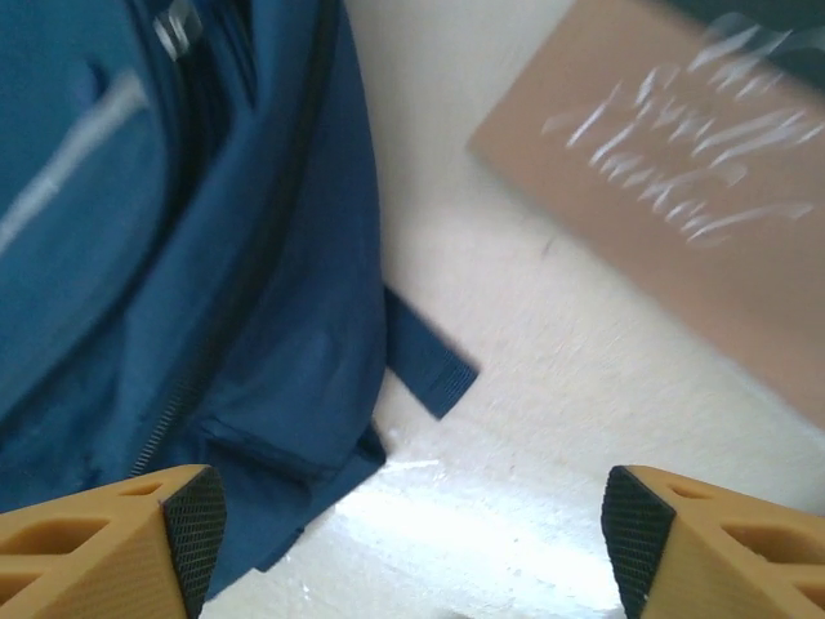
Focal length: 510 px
(1) Which sideways error, right or left from the camera's view, does the gripper have when the zipper track at (259, 263) is the reference?
Solution: right
(2) Dragging the backpack at (199, 312) to the right in the image: toward the centre or away from the centre?
Solution: toward the centre
(3) Of two statements, 'the backpack at (199, 312) is left of the centre' and 'the backpack at (199, 312) is right of the centre', which is true, the first or the second?
Solution: the first
